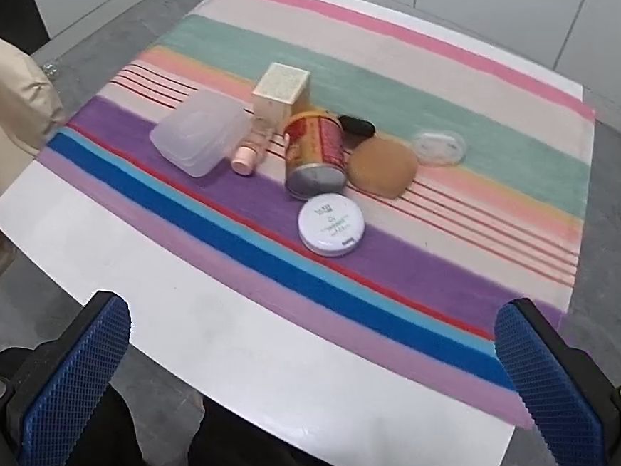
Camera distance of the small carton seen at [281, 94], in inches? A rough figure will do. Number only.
17
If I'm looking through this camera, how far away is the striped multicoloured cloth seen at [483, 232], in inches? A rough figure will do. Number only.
15
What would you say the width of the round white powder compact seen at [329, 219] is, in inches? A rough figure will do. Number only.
2
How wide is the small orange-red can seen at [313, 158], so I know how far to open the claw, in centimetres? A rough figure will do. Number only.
5
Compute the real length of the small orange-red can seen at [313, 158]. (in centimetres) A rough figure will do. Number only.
8
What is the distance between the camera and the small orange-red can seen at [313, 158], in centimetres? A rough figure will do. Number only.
37
